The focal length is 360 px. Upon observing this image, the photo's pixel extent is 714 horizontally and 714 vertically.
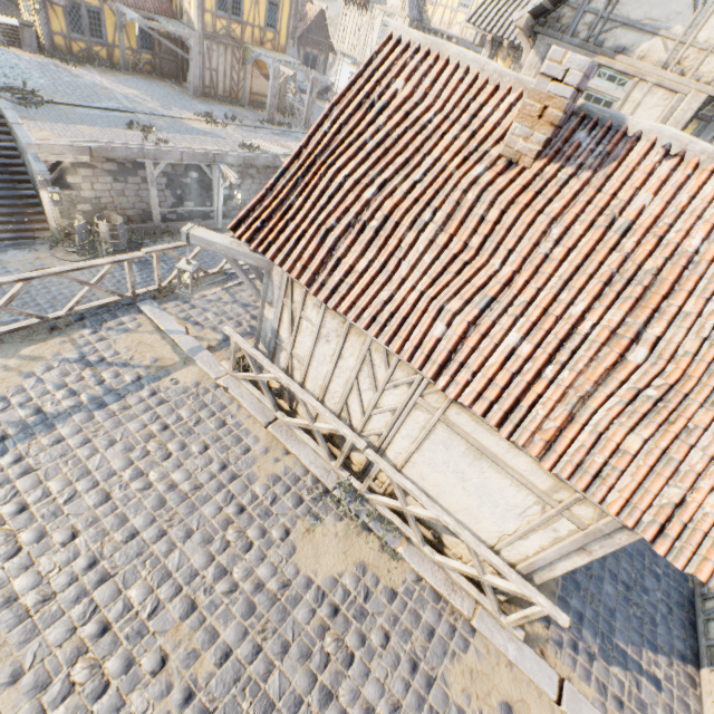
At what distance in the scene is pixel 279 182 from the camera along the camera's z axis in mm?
5734

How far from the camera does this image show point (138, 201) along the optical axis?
586 inches

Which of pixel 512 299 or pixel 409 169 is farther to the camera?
pixel 409 169

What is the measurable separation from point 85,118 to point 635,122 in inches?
737

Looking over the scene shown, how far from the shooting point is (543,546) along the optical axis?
479 centimetres

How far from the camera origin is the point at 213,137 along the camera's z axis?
56.2ft

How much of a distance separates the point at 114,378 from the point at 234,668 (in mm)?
5040

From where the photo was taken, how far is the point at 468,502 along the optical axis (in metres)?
5.29

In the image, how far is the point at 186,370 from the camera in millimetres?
7172

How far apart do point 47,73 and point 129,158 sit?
853 centimetres

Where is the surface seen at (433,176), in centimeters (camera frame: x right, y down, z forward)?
(110, -260, 514)

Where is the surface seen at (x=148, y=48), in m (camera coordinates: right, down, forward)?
(-12.15, -18.01, 20.84)

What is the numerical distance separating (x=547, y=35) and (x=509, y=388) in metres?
9.94

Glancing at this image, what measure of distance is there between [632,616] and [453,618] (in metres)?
3.54

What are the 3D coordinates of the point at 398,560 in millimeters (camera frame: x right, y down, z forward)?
(677, 3297, 5781)

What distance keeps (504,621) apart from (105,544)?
5836 millimetres

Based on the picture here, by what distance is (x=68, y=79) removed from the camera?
16.9m

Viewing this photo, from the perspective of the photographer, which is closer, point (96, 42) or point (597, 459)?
point (597, 459)

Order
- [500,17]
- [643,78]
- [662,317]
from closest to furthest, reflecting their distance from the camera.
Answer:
[662,317]
[643,78]
[500,17]

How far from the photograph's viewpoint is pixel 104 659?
4.05 meters

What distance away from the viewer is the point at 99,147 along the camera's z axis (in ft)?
42.5

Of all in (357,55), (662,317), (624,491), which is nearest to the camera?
(624,491)

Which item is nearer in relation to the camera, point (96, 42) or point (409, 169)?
point (409, 169)
